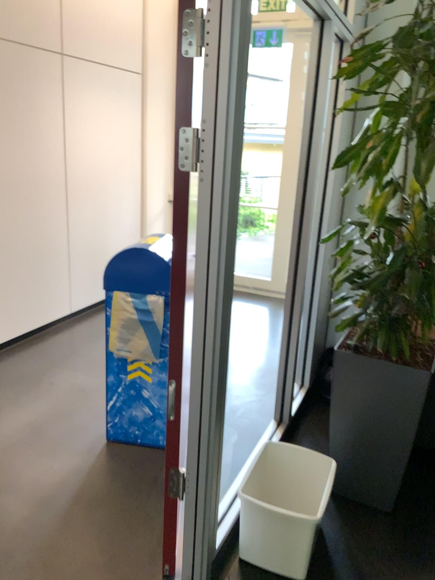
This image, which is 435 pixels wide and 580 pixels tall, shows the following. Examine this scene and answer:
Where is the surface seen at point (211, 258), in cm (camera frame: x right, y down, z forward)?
(-2, -7, 142)

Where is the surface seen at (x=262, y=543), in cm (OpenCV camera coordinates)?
(18, 99, 185)

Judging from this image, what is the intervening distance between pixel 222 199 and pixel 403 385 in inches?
46.5

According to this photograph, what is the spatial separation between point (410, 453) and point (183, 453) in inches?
61.0

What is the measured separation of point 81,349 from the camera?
3.67 metres

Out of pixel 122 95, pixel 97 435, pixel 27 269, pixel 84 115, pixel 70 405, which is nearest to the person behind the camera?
pixel 97 435

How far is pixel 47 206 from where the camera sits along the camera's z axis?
3.77 meters

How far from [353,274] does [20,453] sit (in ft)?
6.09

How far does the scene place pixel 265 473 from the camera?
2.17 meters

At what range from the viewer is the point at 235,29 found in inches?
49.3

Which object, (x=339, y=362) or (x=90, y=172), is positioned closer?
(x=339, y=362)

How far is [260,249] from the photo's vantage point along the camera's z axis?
2.56 meters

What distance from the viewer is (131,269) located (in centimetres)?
233

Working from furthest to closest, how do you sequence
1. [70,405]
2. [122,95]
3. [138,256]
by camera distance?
[122,95] → [70,405] → [138,256]

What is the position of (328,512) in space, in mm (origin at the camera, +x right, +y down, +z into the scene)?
(509, 1039, 2215)

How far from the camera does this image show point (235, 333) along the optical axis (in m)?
3.00

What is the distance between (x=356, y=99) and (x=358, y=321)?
3.06 ft

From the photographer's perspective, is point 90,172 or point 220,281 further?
point 90,172

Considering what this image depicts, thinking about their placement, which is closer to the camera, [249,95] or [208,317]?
[208,317]

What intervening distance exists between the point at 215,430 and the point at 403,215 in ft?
3.65

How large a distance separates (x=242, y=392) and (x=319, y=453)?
878mm

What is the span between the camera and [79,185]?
4.07 m

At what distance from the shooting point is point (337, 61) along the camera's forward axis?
104 inches
